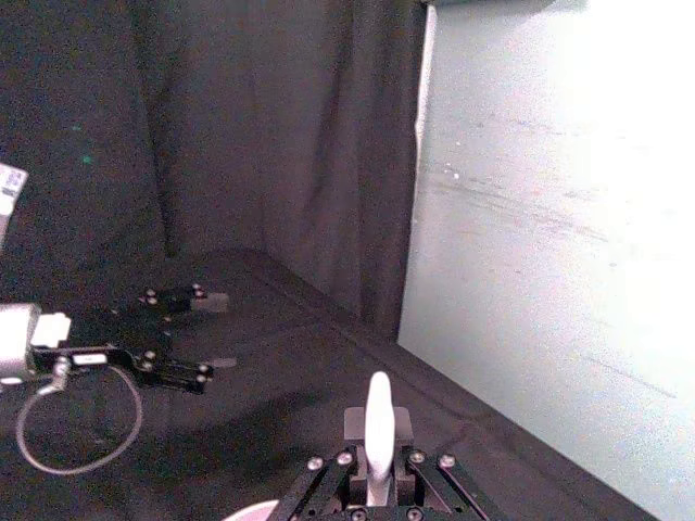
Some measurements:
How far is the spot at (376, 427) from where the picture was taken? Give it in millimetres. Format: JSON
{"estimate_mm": 140}
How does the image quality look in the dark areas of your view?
Grainy and noisy
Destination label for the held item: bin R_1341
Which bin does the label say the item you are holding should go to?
The label says it should go to bin R_1341.
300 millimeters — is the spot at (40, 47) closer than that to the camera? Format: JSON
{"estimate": false}
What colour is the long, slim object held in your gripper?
White
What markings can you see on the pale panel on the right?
The panel has scattered scuffs, scratches and small specks on its surface.
